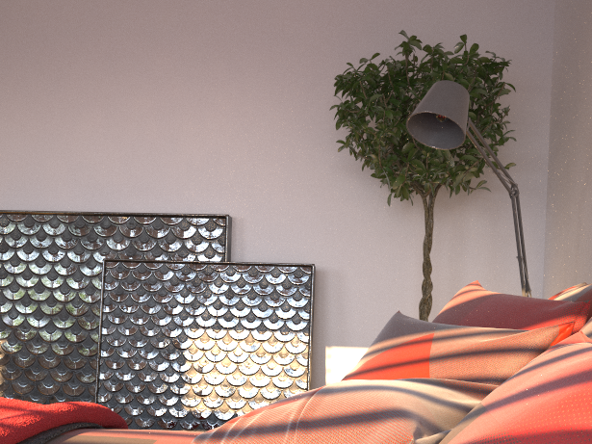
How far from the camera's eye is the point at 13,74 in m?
4.36

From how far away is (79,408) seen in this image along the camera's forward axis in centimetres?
224

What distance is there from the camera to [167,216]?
415 cm

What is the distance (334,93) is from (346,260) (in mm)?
804

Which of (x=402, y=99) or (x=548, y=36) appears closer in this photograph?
(x=402, y=99)

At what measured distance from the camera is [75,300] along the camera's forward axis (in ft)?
13.6

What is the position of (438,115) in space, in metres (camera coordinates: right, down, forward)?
(0.45, -0.34, 2.80)

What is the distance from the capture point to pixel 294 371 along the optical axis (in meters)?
3.92

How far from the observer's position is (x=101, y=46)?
4320 millimetres

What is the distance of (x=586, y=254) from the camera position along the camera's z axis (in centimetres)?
324

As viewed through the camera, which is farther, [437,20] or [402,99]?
[437,20]

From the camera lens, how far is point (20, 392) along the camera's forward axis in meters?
4.13

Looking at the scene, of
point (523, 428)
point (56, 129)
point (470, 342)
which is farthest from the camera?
point (56, 129)

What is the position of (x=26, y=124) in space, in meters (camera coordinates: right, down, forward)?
(-1.37, -0.49, 4.34)

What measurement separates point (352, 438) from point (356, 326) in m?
3.00

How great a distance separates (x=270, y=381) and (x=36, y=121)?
1780mm

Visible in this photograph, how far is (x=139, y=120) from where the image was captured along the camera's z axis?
4284 mm

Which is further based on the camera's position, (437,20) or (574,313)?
(437,20)

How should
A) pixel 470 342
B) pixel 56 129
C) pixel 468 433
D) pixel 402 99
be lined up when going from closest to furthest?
pixel 468 433, pixel 470 342, pixel 402 99, pixel 56 129

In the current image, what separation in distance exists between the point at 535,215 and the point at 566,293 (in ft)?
5.90

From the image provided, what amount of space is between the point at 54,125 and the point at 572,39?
2468 mm

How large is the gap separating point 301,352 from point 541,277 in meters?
1.19

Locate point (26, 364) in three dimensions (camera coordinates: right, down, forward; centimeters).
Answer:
(-134, 71, 415)
